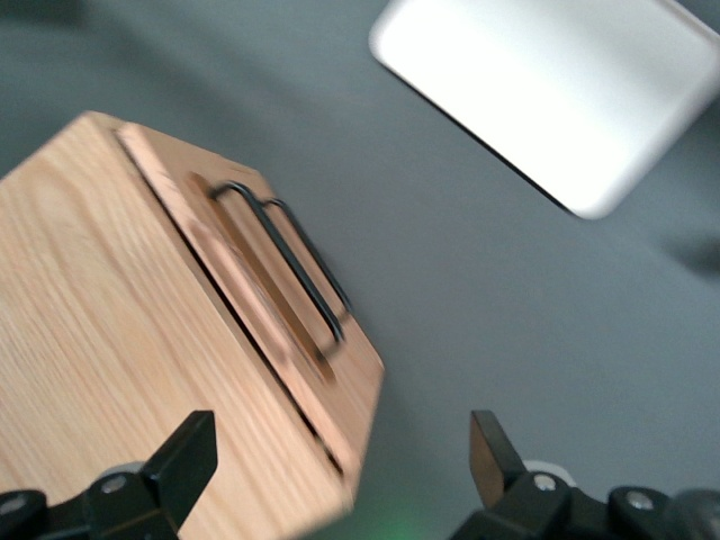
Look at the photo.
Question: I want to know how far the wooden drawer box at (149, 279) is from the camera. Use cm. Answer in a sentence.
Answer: The wooden drawer box at (149, 279) lies at roughly 29.6 cm from the camera.

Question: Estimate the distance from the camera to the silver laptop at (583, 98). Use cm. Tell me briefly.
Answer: The depth of the silver laptop at (583, 98) is 57.2 cm.

